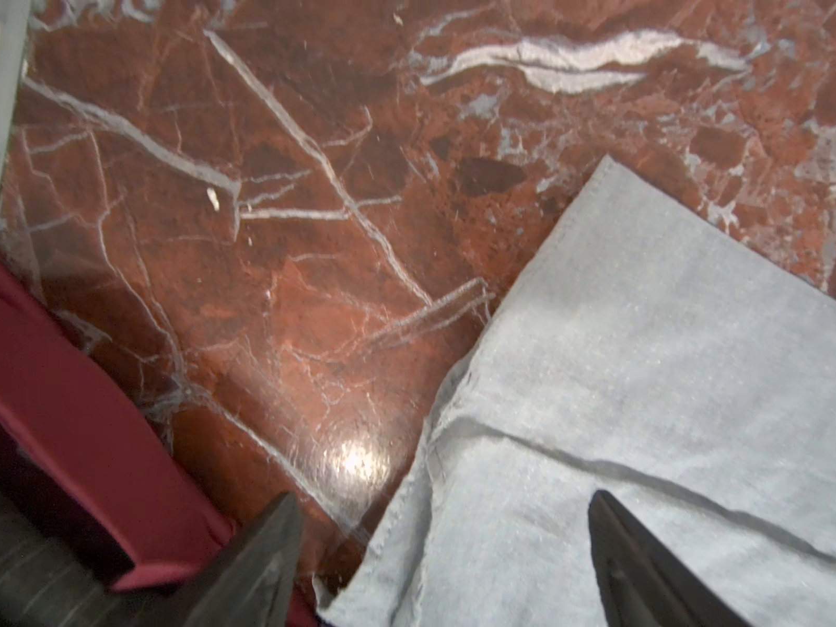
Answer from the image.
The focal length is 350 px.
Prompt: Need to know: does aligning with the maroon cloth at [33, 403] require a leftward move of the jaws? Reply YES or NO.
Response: YES

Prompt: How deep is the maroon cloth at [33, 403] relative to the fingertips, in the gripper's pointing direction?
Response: ~43mm

